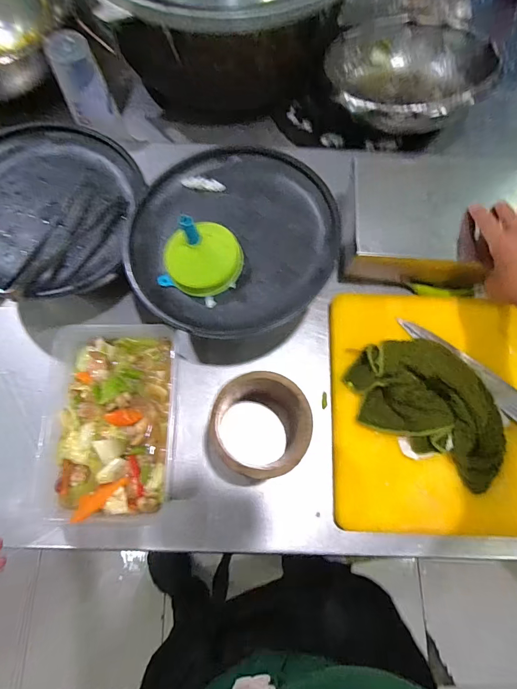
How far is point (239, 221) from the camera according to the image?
473mm

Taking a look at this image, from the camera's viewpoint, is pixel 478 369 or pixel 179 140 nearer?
pixel 478 369

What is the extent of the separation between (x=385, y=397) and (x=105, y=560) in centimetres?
122.9

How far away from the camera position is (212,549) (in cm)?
45.5

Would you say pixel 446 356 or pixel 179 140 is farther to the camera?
pixel 179 140

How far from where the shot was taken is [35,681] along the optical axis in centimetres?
117.8

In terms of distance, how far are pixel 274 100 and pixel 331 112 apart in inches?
4.36

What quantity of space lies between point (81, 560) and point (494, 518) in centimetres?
130.0

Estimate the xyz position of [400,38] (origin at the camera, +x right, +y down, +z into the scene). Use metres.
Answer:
(0.269, -0.579, 0.723)

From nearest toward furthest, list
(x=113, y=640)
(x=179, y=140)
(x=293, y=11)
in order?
(x=293, y=11) → (x=179, y=140) → (x=113, y=640)

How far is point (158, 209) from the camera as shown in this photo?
0.471 metres

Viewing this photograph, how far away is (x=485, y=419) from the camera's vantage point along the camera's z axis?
0.435 metres

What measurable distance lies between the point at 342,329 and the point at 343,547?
0.892 feet

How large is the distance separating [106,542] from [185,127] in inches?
28.75

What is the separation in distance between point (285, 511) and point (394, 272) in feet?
1.154

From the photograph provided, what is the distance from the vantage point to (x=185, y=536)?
458 mm

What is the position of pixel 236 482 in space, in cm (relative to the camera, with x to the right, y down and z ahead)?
(-2.7, 17.2, 47.7)

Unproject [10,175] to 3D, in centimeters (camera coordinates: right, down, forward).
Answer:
(-32.4, -22.1, 49.9)

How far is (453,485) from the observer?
454 millimetres

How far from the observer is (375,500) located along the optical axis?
455mm

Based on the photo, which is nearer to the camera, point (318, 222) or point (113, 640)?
point (318, 222)

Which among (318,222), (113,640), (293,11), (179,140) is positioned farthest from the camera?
(113,640)

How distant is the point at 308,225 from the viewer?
0.438 metres
